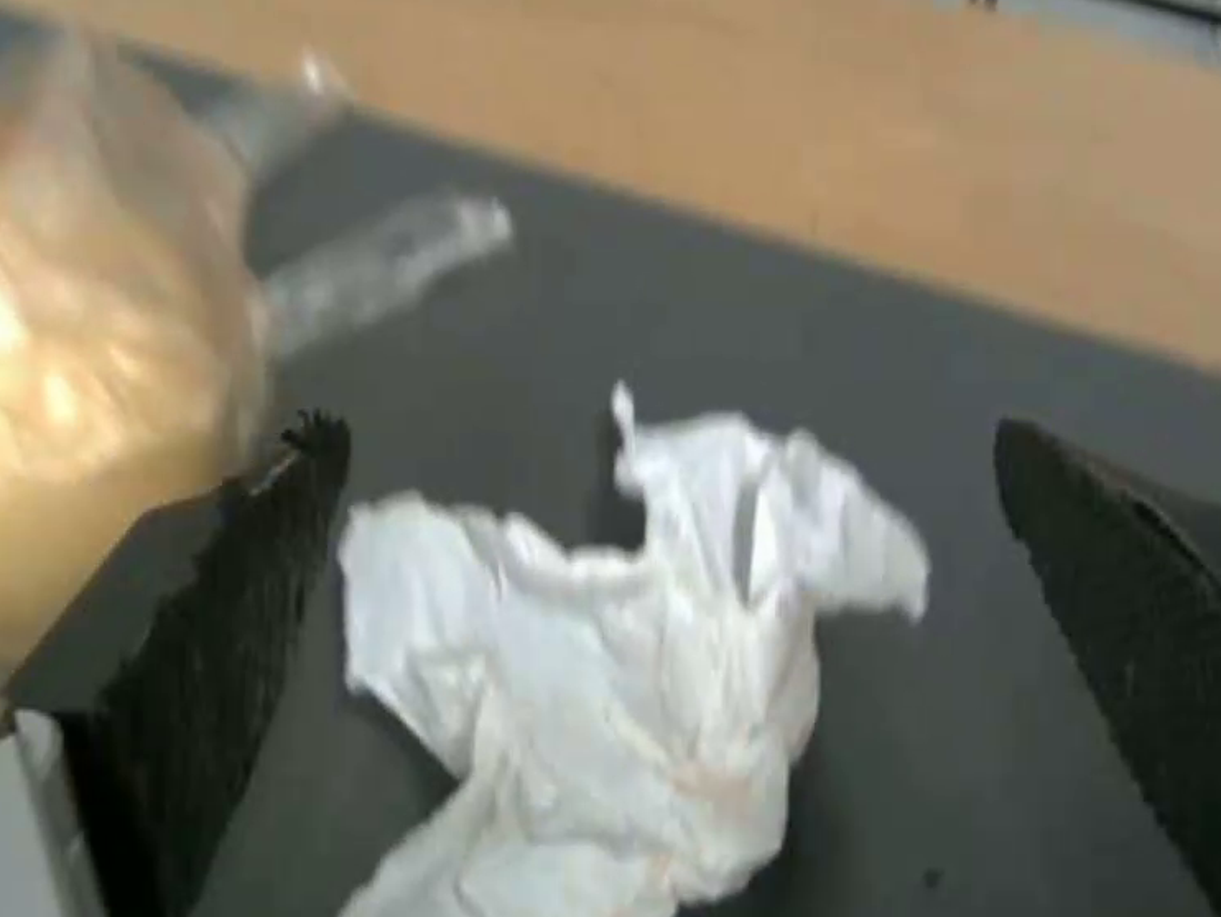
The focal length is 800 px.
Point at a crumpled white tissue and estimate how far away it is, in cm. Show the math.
Position in the image: (619, 710)
Edges: (345, 675), (818, 700)
Span in the image = sqrt((818 - 345)^2 + (700 - 675)^2) = 474 px
Physical span ≈ 8.8 cm
Distance = focal length * physical span / span in the image = 800 * 8.8 / 474 = 14.9 cm
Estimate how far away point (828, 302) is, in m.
0.251
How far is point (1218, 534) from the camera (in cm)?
9.0
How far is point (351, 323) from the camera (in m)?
0.215
